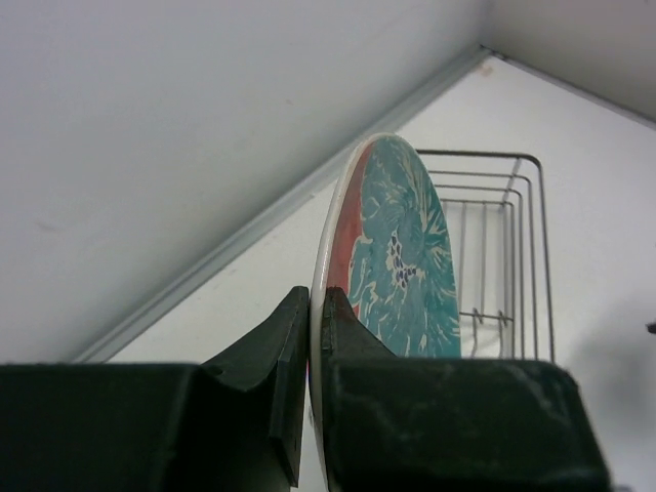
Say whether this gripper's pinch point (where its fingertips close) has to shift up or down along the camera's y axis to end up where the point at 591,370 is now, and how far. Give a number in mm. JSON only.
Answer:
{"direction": "down", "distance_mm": 135}

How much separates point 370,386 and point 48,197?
1.940ft

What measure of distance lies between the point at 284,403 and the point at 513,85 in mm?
848

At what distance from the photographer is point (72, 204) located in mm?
523

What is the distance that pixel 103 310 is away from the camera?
658 mm

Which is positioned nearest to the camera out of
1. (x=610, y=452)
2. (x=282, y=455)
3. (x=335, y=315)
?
(x=282, y=455)

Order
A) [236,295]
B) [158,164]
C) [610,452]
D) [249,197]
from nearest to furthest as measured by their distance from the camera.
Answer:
[610,452] → [158,164] → [236,295] → [249,197]

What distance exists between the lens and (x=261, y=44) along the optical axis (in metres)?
0.559

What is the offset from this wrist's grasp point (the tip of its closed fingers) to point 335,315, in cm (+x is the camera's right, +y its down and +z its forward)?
(0.7, 0.1, -3.8)

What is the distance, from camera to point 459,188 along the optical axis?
0.664 m

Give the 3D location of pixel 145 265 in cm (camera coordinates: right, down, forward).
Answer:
(-30.8, 2.4, 66.0)

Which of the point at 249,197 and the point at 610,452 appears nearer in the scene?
the point at 610,452

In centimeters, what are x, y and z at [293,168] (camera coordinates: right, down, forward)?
(-6.9, -15.4, 74.5)

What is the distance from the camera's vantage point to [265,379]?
0.065 m

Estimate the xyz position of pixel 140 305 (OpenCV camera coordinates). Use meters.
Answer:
(-0.330, 0.094, 0.691)

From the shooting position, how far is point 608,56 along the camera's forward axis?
27.40 inches

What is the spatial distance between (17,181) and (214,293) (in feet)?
0.986

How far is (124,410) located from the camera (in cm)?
3.2

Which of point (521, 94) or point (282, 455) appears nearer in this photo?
point (282, 455)

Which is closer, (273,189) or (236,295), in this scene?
(236,295)

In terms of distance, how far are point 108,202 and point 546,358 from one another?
62.8 cm

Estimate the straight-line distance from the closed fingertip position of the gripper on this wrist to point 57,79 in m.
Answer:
0.453

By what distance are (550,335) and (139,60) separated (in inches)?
24.55

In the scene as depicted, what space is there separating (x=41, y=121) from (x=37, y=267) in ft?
0.684

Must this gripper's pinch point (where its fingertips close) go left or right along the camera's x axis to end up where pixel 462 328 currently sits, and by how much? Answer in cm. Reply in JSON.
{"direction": "right", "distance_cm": 18.9}

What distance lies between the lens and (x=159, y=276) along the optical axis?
692 millimetres

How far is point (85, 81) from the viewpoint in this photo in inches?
17.64
